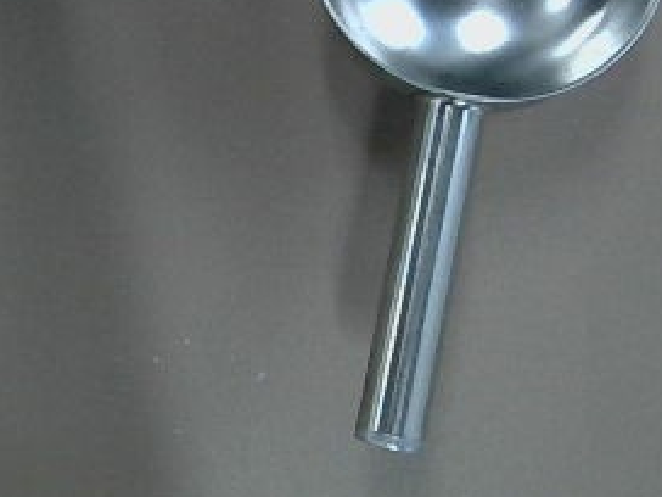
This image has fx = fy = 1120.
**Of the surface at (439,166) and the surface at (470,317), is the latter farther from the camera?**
Yes

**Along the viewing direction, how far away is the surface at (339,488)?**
0.357 m

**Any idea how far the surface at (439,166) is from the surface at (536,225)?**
0.062 m

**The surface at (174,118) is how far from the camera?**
0.346 m

